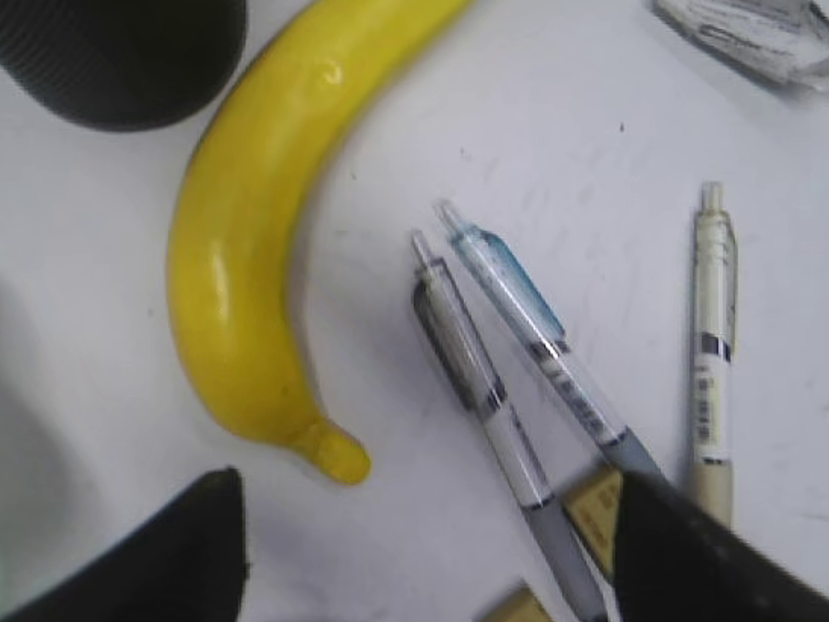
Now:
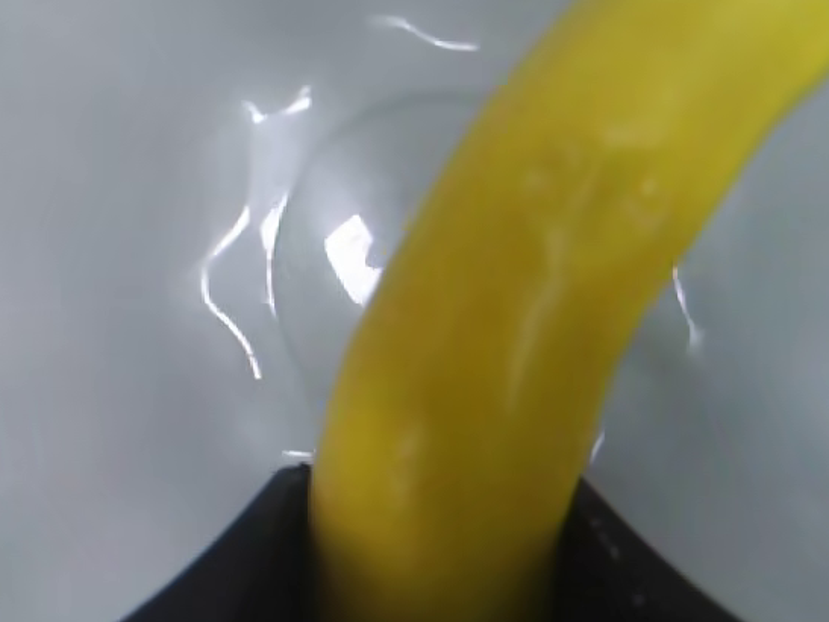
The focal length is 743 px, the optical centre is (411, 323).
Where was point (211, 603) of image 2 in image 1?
on the gripper
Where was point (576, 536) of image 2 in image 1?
on the gripper
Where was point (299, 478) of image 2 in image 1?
on the gripper
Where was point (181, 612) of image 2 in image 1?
on the gripper
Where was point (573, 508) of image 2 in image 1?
on the gripper
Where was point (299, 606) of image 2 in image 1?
on the gripper
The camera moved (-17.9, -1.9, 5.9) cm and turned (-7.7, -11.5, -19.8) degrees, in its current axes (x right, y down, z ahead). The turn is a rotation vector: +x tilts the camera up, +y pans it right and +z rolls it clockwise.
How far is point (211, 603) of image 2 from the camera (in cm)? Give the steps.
Same point in image 1: it moves with the camera, so can't triangulate
Depth by eye ≈ 8.0 cm
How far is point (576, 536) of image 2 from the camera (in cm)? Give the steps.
Same point in image 1: it moves with the camera, so can't triangulate
Depth by eye ≈ 9.7 cm
